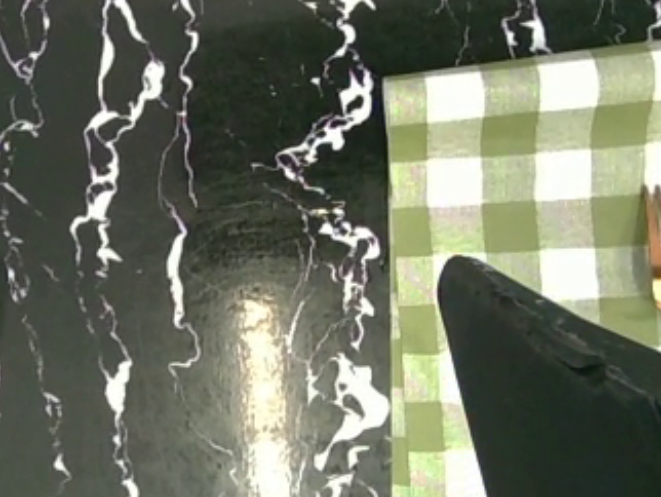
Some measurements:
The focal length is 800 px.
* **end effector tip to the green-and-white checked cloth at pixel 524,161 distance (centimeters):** 27
